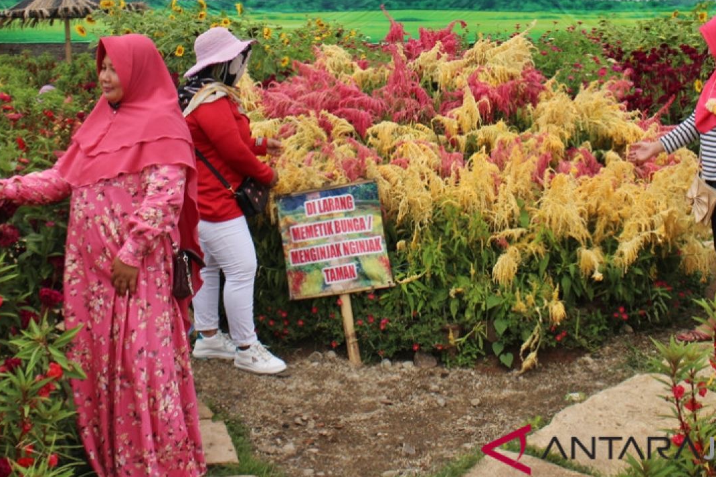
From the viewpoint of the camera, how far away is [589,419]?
4084 millimetres

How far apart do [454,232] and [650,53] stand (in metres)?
3.43

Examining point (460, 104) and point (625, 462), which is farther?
point (460, 104)

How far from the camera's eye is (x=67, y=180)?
337 centimetres

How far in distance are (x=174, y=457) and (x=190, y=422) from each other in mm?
179

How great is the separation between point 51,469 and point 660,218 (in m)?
3.44

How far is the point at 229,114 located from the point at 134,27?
380cm

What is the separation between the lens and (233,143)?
4.48 metres

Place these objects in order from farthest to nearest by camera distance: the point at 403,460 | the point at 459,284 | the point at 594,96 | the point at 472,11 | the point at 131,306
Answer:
the point at 472,11, the point at 594,96, the point at 459,284, the point at 403,460, the point at 131,306

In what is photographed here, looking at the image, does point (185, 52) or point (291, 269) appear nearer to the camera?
point (291, 269)

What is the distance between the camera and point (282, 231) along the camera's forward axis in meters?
5.10

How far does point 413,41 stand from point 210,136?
9.55 ft

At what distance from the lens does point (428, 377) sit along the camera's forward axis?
4879 millimetres

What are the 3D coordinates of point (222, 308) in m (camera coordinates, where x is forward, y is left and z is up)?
(5.43, 0.79, -0.41)

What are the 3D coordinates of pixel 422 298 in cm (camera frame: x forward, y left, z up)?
(500, -35, -33)

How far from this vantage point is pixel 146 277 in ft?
11.1

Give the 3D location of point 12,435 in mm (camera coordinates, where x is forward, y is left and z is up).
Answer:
(2754, 1021, -583)

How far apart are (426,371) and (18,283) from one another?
234cm

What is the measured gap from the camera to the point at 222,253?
473 centimetres

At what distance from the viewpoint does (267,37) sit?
7.39 m

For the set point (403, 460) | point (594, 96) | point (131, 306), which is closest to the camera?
point (131, 306)

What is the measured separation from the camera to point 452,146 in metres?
5.89

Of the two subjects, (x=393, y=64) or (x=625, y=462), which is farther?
(x=393, y=64)
